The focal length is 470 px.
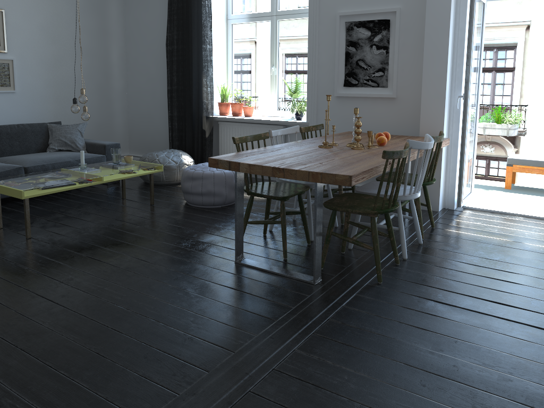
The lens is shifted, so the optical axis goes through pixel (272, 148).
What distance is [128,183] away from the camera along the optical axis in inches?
221

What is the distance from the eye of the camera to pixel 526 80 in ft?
37.2

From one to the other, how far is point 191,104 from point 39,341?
4.27 meters

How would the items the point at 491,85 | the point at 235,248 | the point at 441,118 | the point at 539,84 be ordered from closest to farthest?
the point at 235,248, the point at 441,118, the point at 539,84, the point at 491,85

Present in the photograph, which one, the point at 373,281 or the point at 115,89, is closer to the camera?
the point at 373,281

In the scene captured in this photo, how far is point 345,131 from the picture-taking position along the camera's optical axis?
16.9 ft

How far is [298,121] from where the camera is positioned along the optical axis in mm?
5409

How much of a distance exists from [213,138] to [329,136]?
2.38 meters

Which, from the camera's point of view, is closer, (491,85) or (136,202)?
(136,202)

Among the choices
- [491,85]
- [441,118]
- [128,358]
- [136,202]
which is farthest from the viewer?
[491,85]

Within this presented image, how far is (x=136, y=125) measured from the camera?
701 cm

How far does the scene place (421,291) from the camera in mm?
2743

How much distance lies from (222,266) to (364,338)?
3.82ft

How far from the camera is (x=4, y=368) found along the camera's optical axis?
1967 mm

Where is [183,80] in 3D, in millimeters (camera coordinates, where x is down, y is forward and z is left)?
(-897, 6192, 1178)

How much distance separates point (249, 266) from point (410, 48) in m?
2.81

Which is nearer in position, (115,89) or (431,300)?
(431,300)

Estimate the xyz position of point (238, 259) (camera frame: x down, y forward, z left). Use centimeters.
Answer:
(75, 316, 23)

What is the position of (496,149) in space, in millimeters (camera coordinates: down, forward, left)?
(20, 11939, -5728)

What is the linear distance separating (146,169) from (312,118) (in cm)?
192

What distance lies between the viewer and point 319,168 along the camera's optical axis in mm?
2743

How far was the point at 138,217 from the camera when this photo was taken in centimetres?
420

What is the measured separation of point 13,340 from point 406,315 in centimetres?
194
